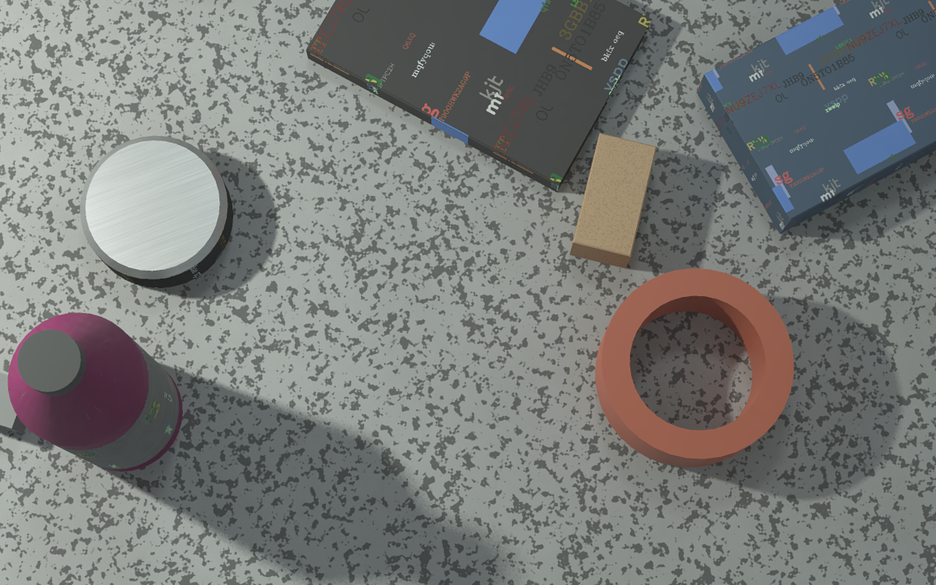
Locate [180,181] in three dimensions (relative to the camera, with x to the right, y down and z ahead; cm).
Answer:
(-16.6, -6.4, 103.9)

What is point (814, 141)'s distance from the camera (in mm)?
1044

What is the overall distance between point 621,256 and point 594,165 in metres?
0.055

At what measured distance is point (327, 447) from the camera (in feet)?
3.429

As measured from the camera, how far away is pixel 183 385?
1052 mm

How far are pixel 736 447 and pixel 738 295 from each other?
0.281 ft

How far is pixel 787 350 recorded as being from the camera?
39.72 inches

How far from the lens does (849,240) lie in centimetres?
107.1

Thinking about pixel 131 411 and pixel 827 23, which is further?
pixel 827 23

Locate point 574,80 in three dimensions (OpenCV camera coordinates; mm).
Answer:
(63, -126, 1071)

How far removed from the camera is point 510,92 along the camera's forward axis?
1069 millimetres

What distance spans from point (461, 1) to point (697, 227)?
194mm

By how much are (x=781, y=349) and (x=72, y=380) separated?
0.394 meters

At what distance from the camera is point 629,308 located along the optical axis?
1.013 m

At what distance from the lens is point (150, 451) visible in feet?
3.311
